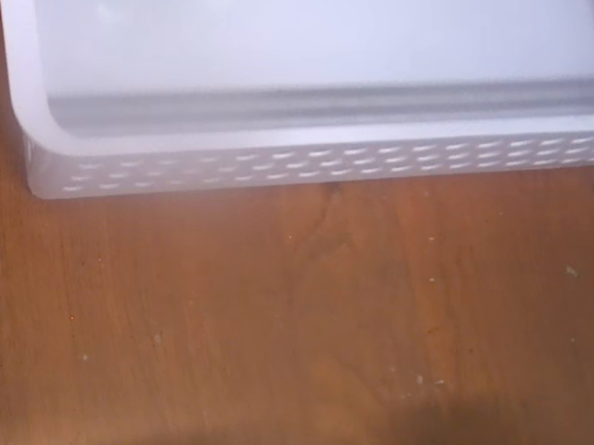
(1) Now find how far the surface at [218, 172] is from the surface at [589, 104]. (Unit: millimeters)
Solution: It's about 226 mm.
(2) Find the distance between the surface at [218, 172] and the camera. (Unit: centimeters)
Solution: Its depth is about 25.1 cm.
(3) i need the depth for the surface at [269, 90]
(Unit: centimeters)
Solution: 30.8 cm, roughly.
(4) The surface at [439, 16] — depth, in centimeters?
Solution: Approximately 36.4 cm.
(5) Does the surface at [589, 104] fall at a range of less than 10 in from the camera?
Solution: Nope.
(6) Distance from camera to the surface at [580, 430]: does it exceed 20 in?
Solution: Nope.
